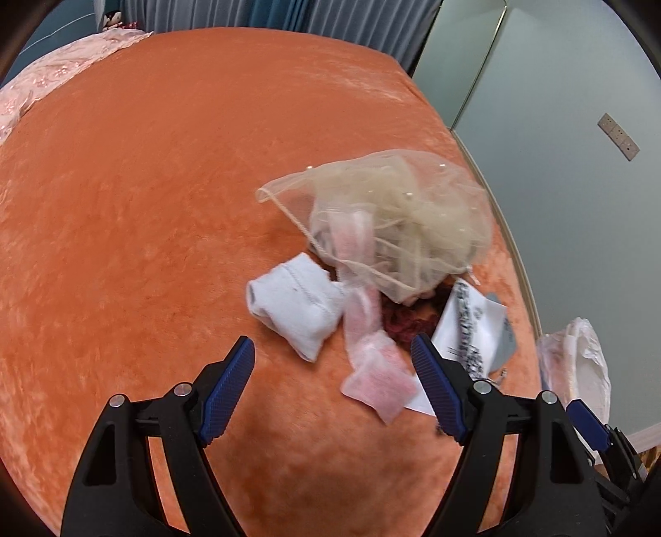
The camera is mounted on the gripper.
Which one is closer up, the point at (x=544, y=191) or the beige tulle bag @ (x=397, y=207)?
For the point at (x=544, y=191) versus the beige tulle bag @ (x=397, y=207), closer to the camera is the beige tulle bag @ (x=397, y=207).

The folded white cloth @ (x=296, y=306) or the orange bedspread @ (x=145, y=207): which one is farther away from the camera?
From the camera's viewpoint, the farther of the folded white cloth @ (x=296, y=306) and the orange bedspread @ (x=145, y=207) is the orange bedspread.

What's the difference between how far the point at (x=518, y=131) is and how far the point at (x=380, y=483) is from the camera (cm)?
The depth of the point at (x=518, y=131) minus the depth of the point at (x=380, y=483) comes out to 88.0 centimeters.

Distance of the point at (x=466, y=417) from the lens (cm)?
From the viewpoint of this photo, the point at (x=466, y=417) is 6.0 centimeters away.

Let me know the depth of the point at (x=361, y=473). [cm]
From where the picture was taken, the point at (x=361, y=473) is about 13.8 centimeters away.

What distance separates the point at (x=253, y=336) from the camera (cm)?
The point at (x=253, y=336) appears at a camera distance of 17.4 centimeters.

